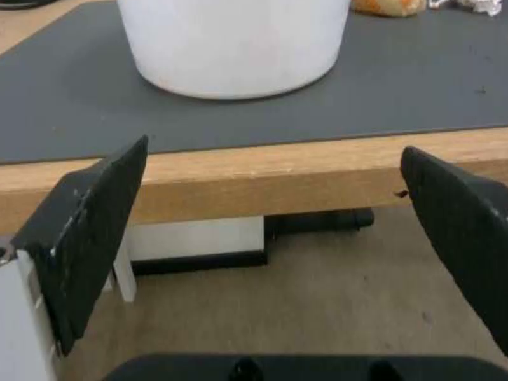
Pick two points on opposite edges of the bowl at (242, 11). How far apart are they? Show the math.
Real size: about 17.6 cm
Opposite edges: (119, 11), (348, 11)
Apparent size = 348 - 119 = 229 px
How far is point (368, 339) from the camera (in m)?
0.925
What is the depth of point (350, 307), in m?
1.006
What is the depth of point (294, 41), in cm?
21.7
